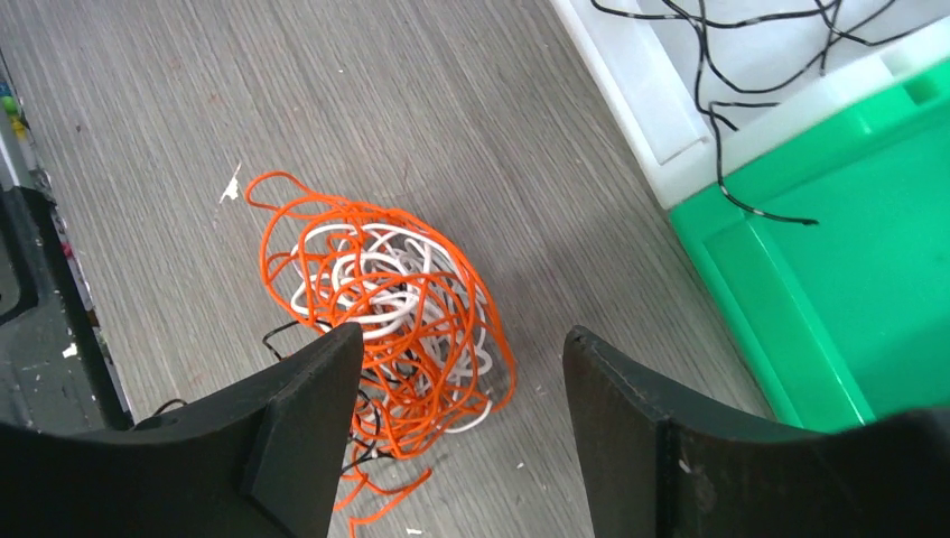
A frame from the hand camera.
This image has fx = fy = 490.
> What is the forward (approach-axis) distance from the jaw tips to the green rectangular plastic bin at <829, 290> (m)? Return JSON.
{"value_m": 0.038}
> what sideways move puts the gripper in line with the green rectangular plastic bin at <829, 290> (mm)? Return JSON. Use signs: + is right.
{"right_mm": 150}
